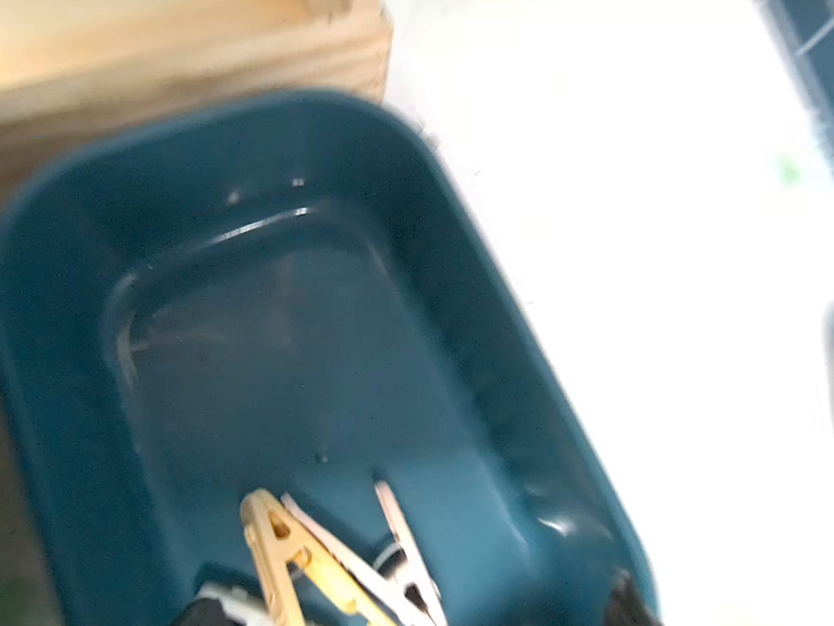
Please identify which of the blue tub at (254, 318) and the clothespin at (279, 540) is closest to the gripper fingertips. the clothespin
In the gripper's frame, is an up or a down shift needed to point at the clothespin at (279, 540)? down
